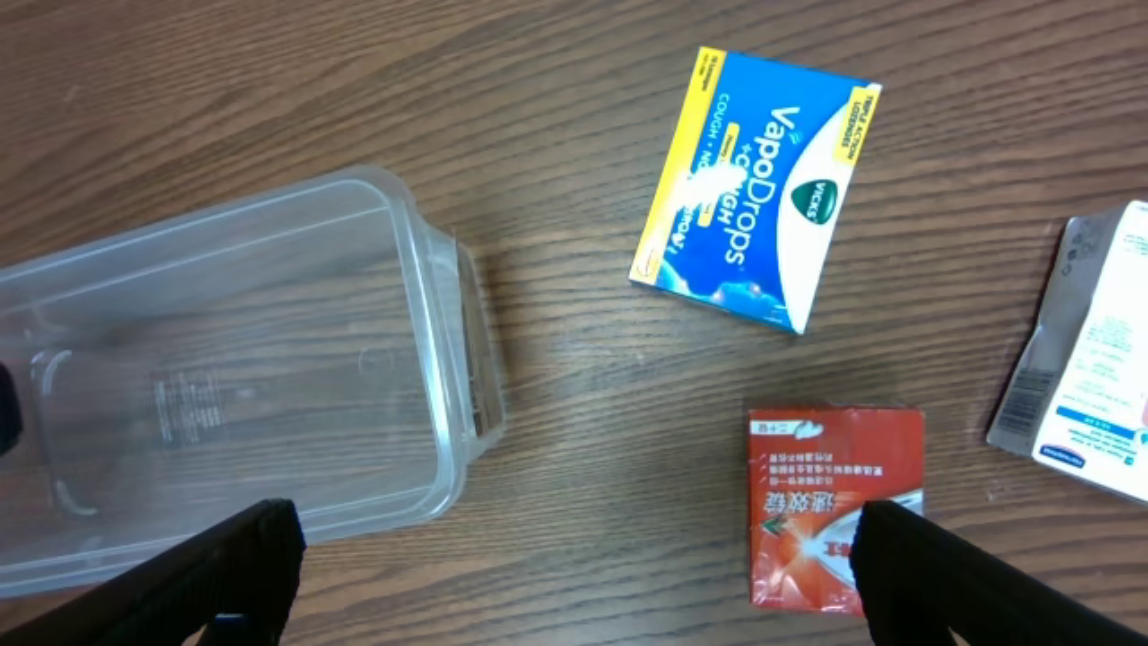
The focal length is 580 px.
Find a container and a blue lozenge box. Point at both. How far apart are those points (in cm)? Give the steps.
Container: at (248, 357), depth ≈ 33.5 cm
Blue lozenge box: at (775, 119), depth ≈ 25.6 cm
Offset across the image ≈ 29.8 cm
Depth offset = 33.5 − 25.6 = 7.9 cm
Straight-line distance = √(offset across the image² + depth offset²) = √(29.8² + 7.9²) = 30.8 cm
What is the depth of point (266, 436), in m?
0.332
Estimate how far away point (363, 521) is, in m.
0.221
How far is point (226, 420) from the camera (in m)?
0.337
